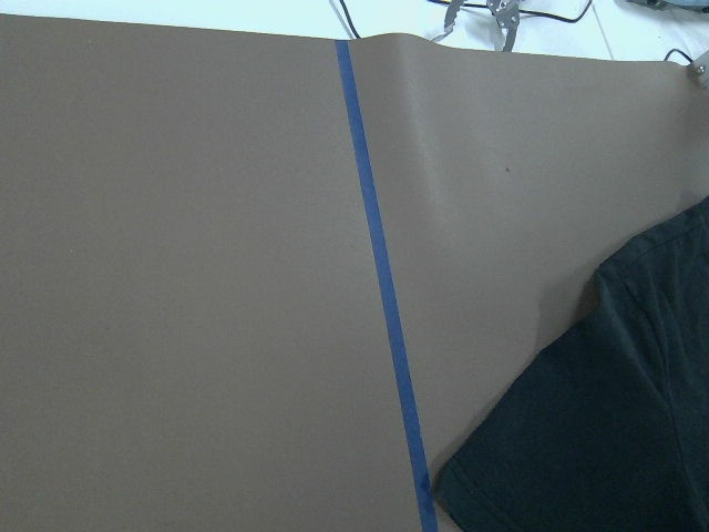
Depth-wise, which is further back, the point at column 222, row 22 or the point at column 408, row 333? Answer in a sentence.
The point at column 222, row 22 is farther.
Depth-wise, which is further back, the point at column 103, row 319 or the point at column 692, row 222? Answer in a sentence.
The point at column 692, row 222 is farther.
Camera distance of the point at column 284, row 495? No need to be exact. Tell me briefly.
Roughly 287 millimetres from the viewpoint.
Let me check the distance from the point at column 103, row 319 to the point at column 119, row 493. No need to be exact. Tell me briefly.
93 millimetres
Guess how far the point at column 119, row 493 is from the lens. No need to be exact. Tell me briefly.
Approximately 265 millimetres.
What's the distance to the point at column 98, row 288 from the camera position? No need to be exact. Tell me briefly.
295 millimetres, roughly.
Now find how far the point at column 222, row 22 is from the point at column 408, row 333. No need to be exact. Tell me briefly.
Best guess: 367 millimetres.
